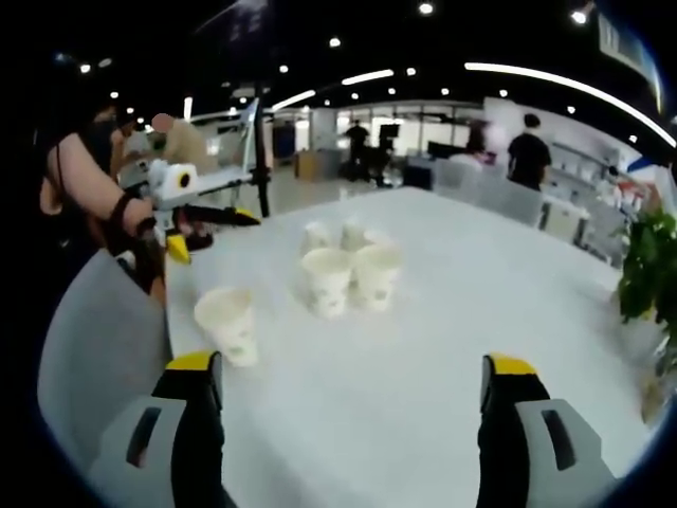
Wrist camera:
depth to the table at (477,275) - 44 cm
distance camera to the spot at (460,361) - 25 cm
real distance the table at (477,275) to the lone cup at (227,323) - 47 cm
distance camera to the spot at (451,258) - 51 cm
the spot at (294,113) distance from the spot at (451,258) - 591 cm
the lone cup at (227,323) z-depth - 20 cm
estimated 3D distance, the spot at (322,161) to the spot at (460,361) - 529 cm
